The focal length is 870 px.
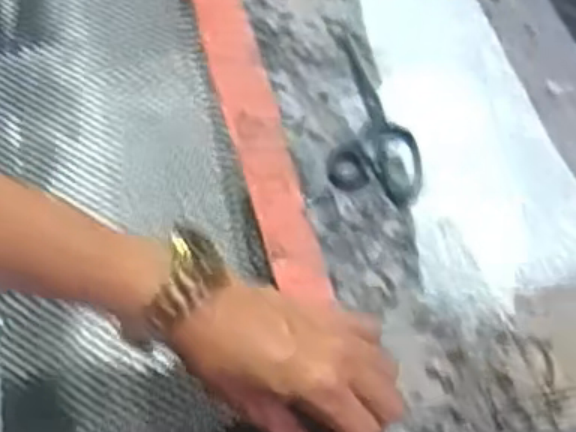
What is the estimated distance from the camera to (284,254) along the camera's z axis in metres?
0.571

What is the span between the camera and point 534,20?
3.178 ft

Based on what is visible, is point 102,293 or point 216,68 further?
point 216,68

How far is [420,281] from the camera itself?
0.717 meters

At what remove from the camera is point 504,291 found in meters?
0.704

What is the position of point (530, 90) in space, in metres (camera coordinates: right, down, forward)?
(0.233, -0.121, 0.861)

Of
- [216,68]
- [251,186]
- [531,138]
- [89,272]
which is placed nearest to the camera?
[89,272]

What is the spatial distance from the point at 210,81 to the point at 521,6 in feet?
1.506

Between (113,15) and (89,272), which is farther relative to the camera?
(113,15)

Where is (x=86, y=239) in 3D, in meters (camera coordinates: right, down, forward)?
(-0.099, 0.011, 0.422)

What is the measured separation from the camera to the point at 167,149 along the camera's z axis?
64.9 cm

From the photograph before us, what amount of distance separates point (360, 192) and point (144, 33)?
22.9 centimetres

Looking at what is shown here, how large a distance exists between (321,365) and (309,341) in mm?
14

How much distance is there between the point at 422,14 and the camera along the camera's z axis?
2.965ft

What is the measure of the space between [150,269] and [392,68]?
52.0cm

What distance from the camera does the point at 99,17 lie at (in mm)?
729

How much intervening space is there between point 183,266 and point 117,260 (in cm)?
3.8

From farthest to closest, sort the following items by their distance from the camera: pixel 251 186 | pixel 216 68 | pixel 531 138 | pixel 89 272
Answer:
pixel 531 138
pixel 216 68
pixel 251 186
pixel 89 272

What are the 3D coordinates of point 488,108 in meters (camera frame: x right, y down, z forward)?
(0.184, -0.099, 0.820)

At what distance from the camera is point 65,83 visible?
0.698 metres

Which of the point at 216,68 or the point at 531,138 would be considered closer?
the point at 216,68

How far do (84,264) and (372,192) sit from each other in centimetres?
38.7

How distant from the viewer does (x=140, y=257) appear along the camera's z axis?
0.427m
